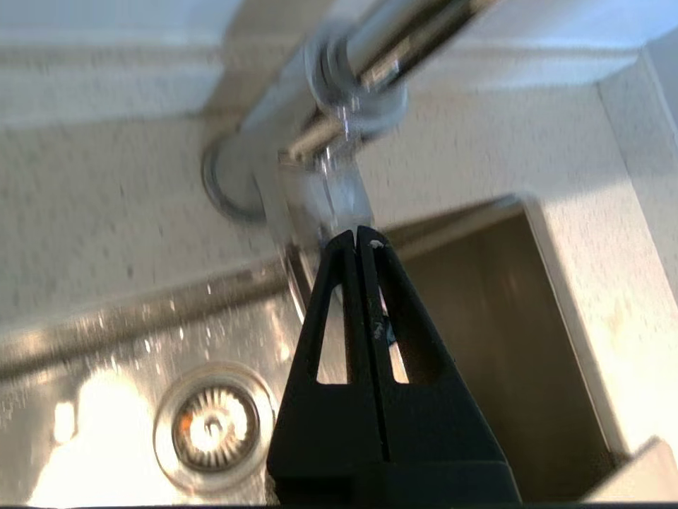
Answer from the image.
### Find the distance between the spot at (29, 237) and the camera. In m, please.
0.213 meters

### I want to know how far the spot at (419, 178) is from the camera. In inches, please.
14.3 inches

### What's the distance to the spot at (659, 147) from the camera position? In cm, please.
43.0 centimeters

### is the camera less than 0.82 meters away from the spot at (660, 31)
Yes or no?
yes

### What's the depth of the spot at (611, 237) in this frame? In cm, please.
44.4 centimeters

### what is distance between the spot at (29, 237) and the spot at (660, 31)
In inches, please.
20.0 inches

